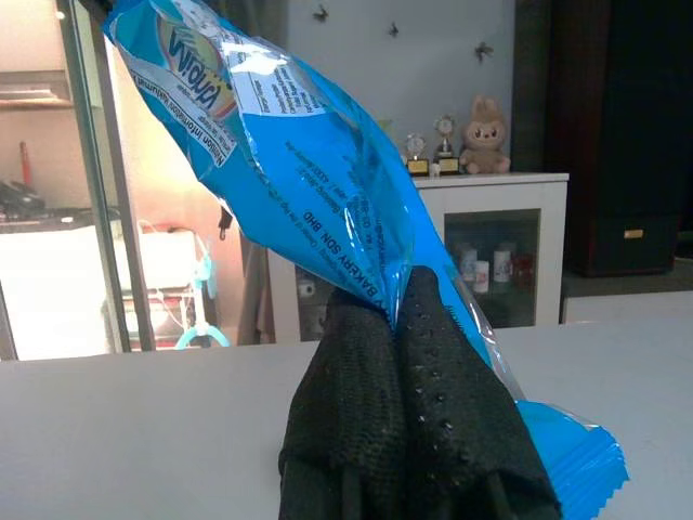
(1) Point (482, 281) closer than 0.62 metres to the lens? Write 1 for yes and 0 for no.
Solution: 0
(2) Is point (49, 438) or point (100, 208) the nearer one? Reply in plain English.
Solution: Going with point (49, 438).
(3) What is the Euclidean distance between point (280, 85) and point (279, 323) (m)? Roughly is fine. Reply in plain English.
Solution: Close to 0.92 metres.
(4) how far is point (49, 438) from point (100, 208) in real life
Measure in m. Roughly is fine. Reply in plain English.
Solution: Roughly 1.00 metres.
